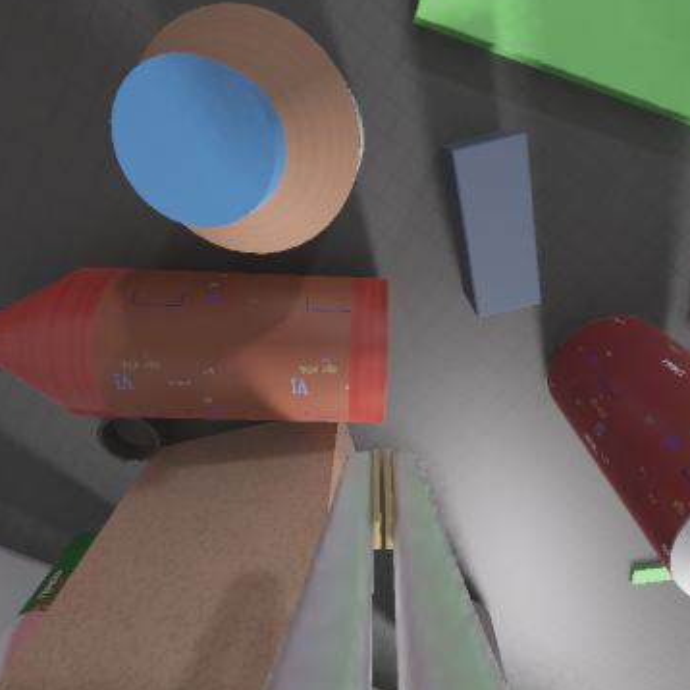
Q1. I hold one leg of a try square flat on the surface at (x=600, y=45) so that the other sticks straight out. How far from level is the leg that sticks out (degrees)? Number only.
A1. 90

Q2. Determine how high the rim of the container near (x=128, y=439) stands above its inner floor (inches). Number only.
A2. 0.5

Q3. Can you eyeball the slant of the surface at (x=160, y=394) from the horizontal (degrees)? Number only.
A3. 11

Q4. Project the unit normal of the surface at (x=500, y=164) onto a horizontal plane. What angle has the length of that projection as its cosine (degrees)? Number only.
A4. 90

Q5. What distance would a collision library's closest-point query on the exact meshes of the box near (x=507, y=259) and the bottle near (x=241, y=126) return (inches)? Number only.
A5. 1.3

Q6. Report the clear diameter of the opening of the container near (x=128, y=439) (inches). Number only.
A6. 1.1

